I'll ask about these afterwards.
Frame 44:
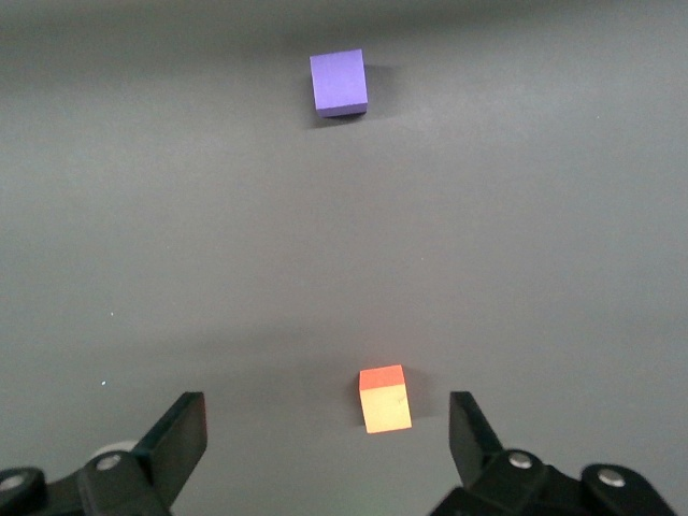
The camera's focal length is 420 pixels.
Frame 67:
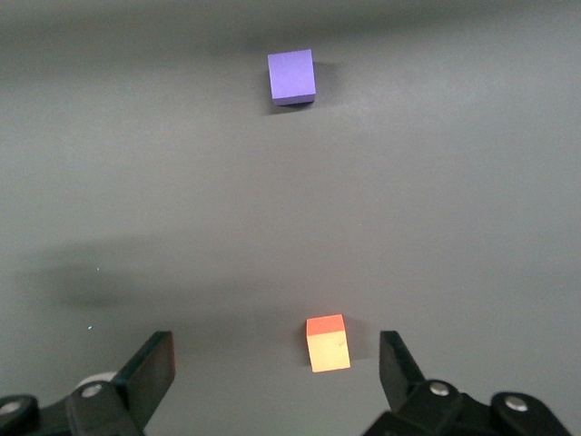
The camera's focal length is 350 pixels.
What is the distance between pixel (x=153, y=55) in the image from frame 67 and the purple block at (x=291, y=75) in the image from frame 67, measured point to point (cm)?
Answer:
I'd say 23.2 cm.
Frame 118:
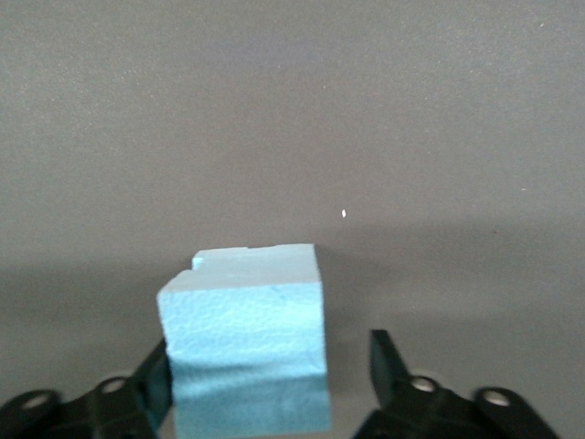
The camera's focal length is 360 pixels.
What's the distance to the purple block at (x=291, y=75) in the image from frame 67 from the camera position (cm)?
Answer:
Around 48.8 cm.
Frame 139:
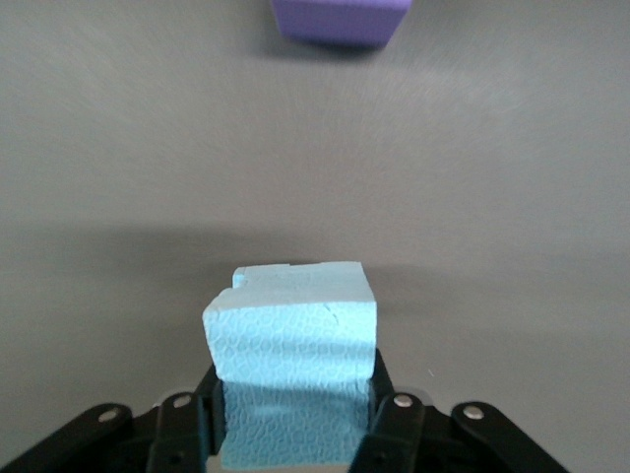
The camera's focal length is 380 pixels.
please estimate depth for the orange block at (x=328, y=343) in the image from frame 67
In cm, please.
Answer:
54.9 cm or so.
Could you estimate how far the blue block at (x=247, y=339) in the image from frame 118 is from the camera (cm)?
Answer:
That's 12.6 cm.
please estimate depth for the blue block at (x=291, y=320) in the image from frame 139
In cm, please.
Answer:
About 12.4 cm.
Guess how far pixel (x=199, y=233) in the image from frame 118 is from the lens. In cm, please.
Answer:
That's 18.5 cm.
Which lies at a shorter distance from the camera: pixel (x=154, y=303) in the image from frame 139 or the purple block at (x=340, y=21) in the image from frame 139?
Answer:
The purple block at (x=340, y=21) in the image from frame 139 is closer.
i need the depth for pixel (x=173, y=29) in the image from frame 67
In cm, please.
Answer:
54.0 cm from the camera.
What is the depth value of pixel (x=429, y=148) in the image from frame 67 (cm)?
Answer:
Estimated at 55.0 cm.
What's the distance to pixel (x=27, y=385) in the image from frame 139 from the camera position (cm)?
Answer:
25.8 cm.
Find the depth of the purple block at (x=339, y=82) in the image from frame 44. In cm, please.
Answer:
Depth: 48.3 cm.
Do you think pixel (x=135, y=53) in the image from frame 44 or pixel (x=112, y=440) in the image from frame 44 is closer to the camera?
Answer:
Pixel (x=135, y=53) in the image from frame 44, I think.
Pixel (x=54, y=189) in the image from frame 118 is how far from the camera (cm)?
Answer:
17.8 cm.
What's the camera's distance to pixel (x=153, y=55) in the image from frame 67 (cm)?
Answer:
Roughly 54.7 cm from the viewpoint.
